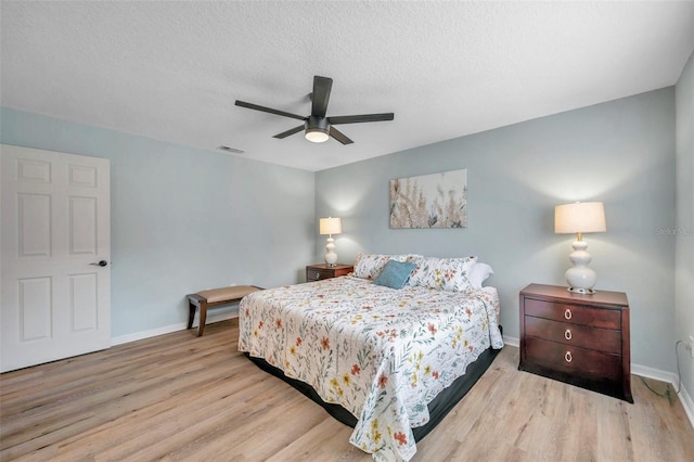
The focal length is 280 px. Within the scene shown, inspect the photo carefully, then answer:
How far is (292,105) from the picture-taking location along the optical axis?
8.53 feet

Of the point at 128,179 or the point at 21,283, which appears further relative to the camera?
the point at 128,179

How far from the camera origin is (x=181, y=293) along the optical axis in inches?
147

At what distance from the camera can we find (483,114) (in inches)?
111

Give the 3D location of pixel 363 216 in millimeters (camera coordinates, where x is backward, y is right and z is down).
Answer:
(-4570, 271, -236)

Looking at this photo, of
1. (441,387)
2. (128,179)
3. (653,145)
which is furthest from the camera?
(128,179)

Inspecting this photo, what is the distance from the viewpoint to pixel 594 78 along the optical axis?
2.19 meters

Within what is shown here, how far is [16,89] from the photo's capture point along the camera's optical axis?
2.33 meters

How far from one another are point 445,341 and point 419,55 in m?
1.97

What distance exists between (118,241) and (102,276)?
0.42 m

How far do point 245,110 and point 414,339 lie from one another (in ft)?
8.12

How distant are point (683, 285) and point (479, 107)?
6.73 ft

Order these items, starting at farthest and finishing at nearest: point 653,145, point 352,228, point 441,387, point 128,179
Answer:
point 352,228, point 128,179, point 653,145, point 441,387

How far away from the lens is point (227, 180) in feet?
13.7

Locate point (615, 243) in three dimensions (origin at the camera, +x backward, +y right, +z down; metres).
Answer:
(-2.52, 2.38, 0.11)

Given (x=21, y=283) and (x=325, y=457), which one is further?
(x=21, y=283)

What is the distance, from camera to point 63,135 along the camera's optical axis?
293 centimetres

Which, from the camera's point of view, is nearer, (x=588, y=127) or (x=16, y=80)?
(x=16, y=80)

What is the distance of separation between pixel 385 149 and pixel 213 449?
3613mm

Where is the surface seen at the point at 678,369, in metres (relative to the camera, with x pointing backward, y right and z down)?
(-2.17, 2.54, 1.06)

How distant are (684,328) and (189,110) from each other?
173 inches

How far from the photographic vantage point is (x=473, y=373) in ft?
7.79

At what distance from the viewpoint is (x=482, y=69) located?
6.75 feet
